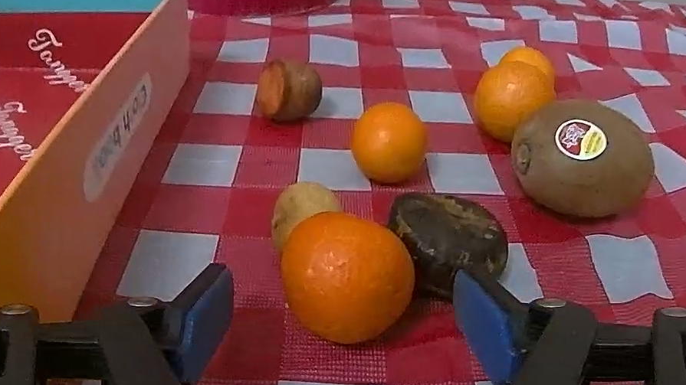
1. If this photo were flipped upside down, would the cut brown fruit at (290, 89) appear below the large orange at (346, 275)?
yes
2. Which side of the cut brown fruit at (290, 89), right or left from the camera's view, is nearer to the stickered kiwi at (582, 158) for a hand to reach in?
right
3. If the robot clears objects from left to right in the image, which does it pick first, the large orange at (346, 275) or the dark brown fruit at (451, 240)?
the large orange
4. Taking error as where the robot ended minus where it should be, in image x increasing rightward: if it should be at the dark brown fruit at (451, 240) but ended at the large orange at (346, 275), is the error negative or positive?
negative
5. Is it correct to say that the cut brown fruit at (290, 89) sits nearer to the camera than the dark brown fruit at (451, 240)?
no
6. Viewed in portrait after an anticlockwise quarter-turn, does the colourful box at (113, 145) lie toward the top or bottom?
bottom
